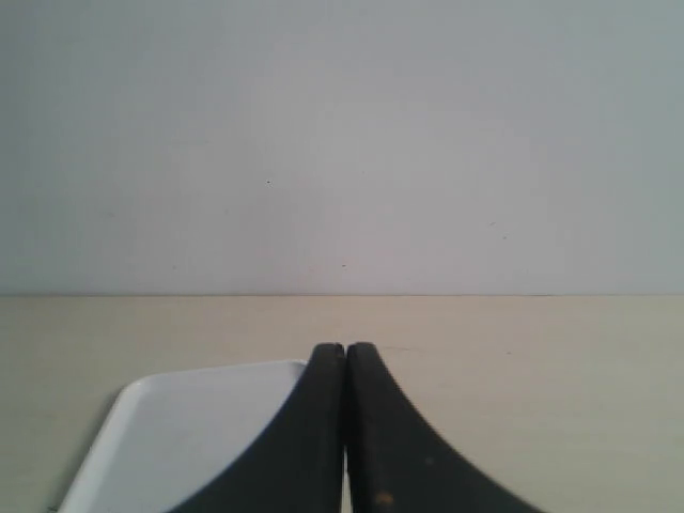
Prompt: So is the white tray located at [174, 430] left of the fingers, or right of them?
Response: Left.

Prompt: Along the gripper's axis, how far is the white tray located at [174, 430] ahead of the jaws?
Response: Approx. 29.1 centimeters.

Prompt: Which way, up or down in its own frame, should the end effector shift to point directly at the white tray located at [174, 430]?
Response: Down.

